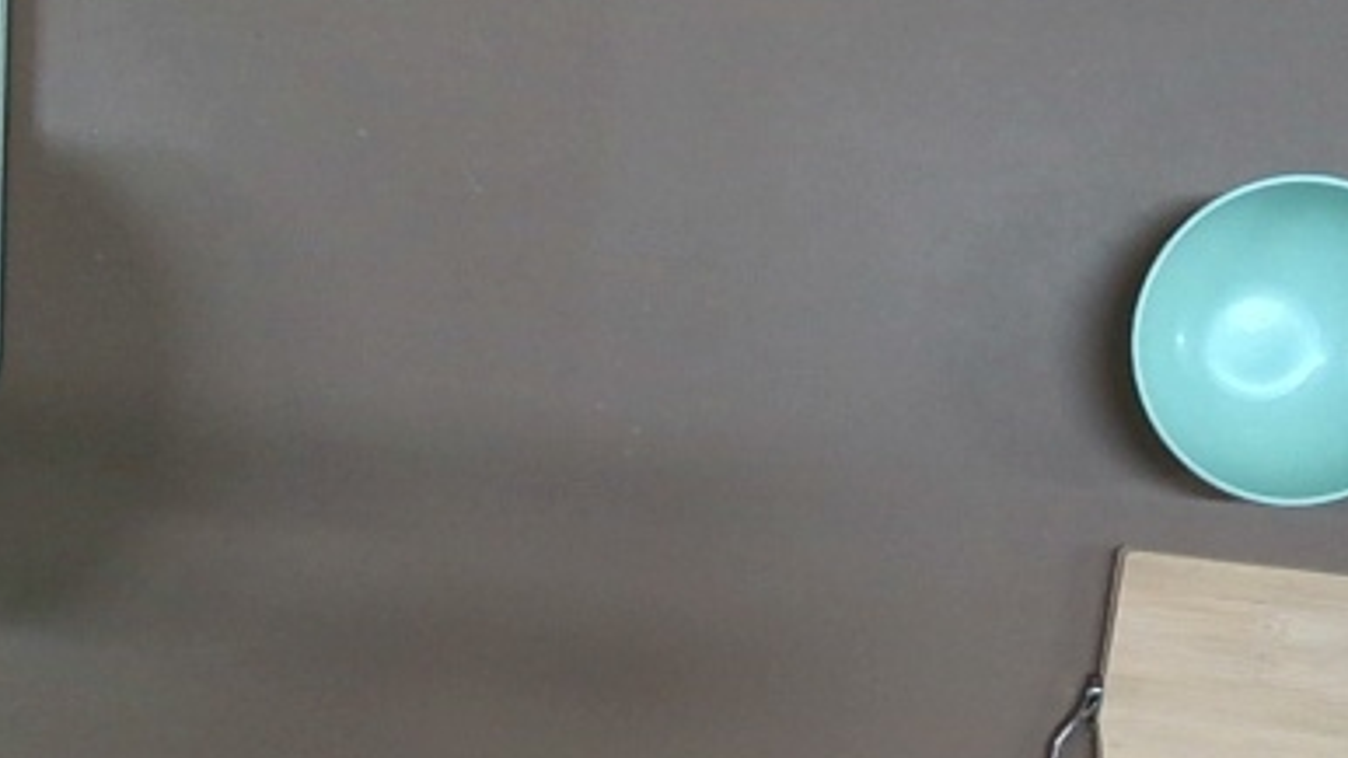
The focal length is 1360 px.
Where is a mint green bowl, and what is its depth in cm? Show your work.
Location: (1300, 319)
Endpoints: (1299, 176), (1299, 504)
Span in the image = 504 − 176 = 328 px
True span ≈ 13.5 cm
Distance = focal length × true span / span in the image = 1360 × 13.5 / 328 = 56.0 cm
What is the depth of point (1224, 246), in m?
0.57
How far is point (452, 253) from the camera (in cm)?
60.9
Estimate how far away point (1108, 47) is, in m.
0.59
